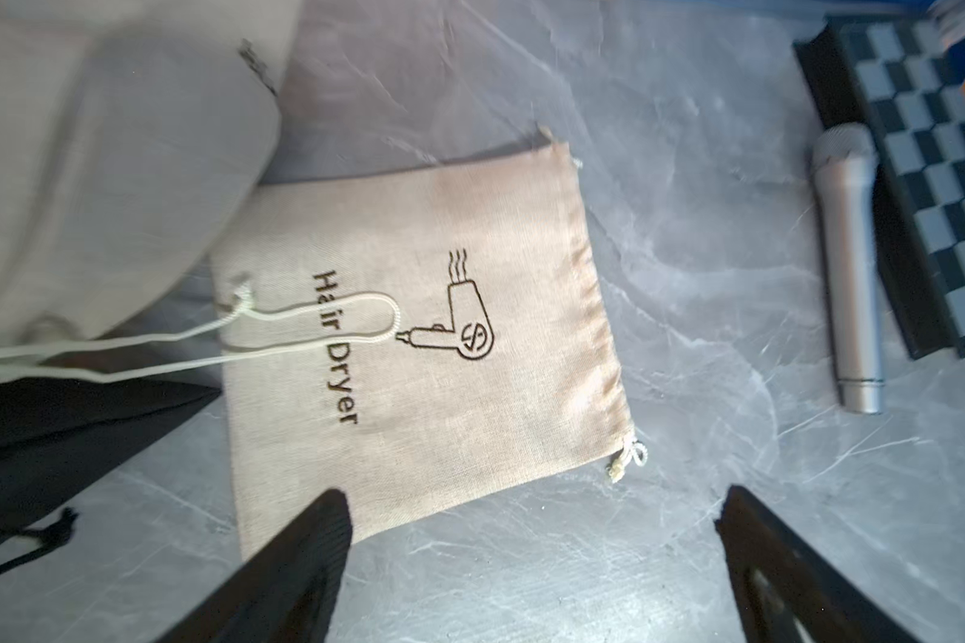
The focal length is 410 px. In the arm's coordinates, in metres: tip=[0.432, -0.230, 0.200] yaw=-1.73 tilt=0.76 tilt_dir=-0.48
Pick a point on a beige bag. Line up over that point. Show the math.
Beige bag: at (483, 403)
Spot straight below the gripper: (458, 434)
Error right in the picture ≈ 0.015 m
Error up in the picture ≈ 0.018 m
Picture right, in the arm's axes = (cos(yaw), sin(yaw)) = (cos(-1.73), sin(-1.73)) = (-0.159, -0.987)
Picture up, in the arm's axes = (-sin(yaw), cos(yaw)) = (0.987, -0.159)
Move = error right × picture right + error up × picture up = 0.015 × (-0.159, -0.987) + 0.018 × (0.987, -0.159) = (0.015, -0.018) m
New position = tip + move = (0.432, -0.230) + (0.015, -0.018) = (0.447, -0.248) m
Length of the move = √(0.015² + (-0.018)²) = 0.023 m
Lined up to begin with (within 0.02 m)? 0.023 ≥ 0.02, so no
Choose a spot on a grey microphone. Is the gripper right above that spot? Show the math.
Grey microphone: at (843, 153)
Spot straight below the gripper: (458, 434)
Error right in the picture ≈ 0.320 m
Error up in the picture ≈ 0.211 m
Picture right, in the arm's axes = (cos(yaw), sin(yaw)) = (cos(-1.73), sin(-1.73)) = (-0.159, -0.987)
Picture up, in the arm's axes = (-sin(yaw), cos(yaw)) = (0.987, -0.159)
Move = error right × picture right + error up × picture up = 0.320 × (-0.159, -0.987) + 0.211 × (0.987, -0.159) = (0.157, -0.349) m
New position = tip + move = (0.432, -0.230) + (0.157, -0.349) = (0.589, -0.579) m
Length of the move = √(0.157² + (-0.349)²) = 0.383 m
Lined up (within 0.02 m)? 0.383 ≥ 0.02, so no
